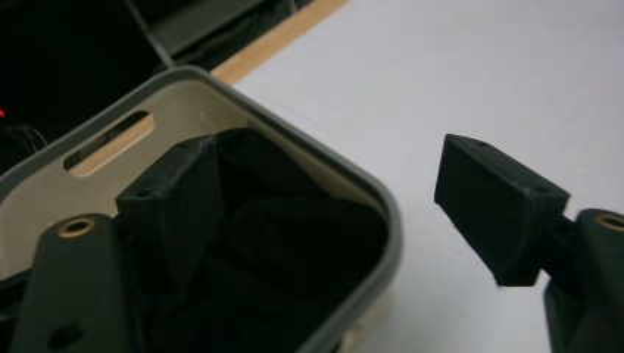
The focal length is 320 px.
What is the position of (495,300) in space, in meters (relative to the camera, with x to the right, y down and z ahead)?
(0.111, 0.075, 0.192)

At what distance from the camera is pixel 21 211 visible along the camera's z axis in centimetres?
26.3

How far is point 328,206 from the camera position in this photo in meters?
0.19

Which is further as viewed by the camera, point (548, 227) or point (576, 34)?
point (576, 34)

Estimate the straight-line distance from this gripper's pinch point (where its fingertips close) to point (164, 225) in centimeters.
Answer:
5.4

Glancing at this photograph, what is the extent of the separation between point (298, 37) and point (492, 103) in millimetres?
284

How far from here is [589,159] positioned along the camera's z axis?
0.758 ft

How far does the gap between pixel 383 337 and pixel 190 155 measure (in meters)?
0.17

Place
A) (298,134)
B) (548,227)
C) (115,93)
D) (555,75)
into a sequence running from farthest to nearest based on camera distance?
(115,93), (555,75), (298,134), (548,227)

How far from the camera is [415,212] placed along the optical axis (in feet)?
0.79

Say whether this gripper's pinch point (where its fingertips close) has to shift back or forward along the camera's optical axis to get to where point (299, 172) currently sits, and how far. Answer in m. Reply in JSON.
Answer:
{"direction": "forward", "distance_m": 0.107}

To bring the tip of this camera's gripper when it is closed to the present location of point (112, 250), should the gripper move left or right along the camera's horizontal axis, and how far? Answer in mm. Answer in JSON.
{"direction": "left", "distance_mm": 45}

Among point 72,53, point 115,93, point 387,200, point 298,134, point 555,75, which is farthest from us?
point 115,93

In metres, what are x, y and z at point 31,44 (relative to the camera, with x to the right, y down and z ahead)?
(-1.009, -0.475, 1.141)

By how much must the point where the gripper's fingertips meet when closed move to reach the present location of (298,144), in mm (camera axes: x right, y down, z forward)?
(-13, -15, 89)

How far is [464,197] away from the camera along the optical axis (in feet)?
0.32

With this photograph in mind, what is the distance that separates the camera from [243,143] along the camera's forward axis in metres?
0.24

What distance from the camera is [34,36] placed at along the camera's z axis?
113.3cm

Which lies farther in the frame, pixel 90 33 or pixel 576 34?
pixel 90 33

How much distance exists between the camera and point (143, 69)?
1.41 meters

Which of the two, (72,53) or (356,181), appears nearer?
(356,181)

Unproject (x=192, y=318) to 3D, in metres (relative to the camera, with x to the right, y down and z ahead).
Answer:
(-0.079, 0.093, 0.208)

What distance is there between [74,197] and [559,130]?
41.8 cm

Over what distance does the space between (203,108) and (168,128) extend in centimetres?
4.1

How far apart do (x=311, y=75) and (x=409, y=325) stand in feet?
0.94

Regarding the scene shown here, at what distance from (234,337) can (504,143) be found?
24.9cm

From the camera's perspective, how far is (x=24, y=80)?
1190 mm
